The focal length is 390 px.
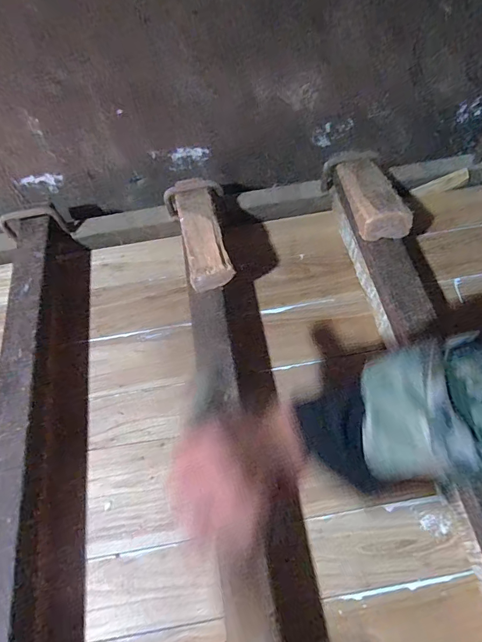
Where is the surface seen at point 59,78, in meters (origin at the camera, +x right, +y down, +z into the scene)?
(-0.296, -0.397, 0.640)

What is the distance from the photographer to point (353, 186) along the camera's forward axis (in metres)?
0.676

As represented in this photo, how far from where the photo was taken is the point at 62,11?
0.566m

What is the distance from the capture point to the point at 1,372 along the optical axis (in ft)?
1.925

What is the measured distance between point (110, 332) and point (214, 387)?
25.5cm

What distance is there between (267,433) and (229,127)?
26.46 inches

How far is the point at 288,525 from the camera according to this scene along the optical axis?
0.533 m

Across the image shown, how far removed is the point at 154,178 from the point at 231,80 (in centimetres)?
25.6

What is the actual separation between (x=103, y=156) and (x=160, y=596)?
77.1 cm

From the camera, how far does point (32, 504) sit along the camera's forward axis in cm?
51.6

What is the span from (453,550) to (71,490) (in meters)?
0.541

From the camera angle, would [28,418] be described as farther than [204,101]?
No

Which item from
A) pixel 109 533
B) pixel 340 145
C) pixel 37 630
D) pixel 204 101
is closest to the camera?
pixel 37 630

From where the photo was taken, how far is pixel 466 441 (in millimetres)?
271

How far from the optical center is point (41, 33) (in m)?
0.582

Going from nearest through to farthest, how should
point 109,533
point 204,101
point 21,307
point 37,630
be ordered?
point 37,630
point 109,533
point 21,307
point 204,101

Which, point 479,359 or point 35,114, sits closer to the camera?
point 479,359

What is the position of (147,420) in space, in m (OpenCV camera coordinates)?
(-0.149, 0.158, 0.624)

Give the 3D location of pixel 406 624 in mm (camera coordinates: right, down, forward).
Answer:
(208, 380, 490)

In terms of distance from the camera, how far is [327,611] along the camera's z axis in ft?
1.620

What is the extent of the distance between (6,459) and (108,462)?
0.137m

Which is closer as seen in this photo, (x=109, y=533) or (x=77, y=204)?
(x=109, y=533)

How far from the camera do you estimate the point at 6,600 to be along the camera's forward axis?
452 millimetres
